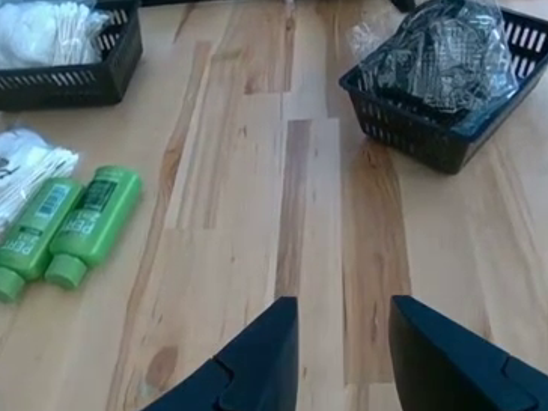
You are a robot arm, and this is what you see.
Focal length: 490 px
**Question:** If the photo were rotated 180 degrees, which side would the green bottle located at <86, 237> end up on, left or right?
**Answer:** right

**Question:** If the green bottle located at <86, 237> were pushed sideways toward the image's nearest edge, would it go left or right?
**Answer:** left

